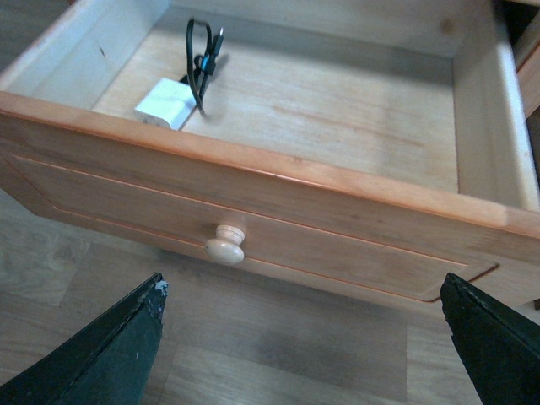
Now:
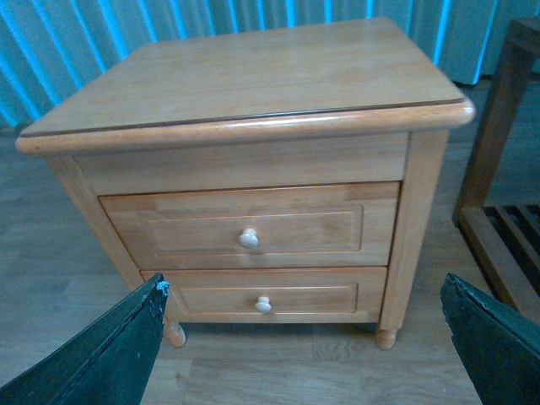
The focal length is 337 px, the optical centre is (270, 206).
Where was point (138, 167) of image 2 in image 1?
out of view
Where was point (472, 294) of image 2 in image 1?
on the gripper
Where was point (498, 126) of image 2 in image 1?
out of view
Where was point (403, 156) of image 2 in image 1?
out of view
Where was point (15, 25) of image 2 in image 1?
out of view
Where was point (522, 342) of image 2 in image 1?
on the gripper
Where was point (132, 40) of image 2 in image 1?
out of view
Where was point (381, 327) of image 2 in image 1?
hidden
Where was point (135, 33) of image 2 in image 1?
out of view
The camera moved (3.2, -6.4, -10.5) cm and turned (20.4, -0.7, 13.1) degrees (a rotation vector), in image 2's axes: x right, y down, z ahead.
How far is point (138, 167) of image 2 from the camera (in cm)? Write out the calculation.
Same point in image 1: out of view, so can't triangulate
Depth by eye ≈ 38.6 cm
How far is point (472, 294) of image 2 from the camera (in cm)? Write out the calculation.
Same point in image 1: it moves with the camera, so can't triangulate
Depth by eye ≈ 8.6 cm
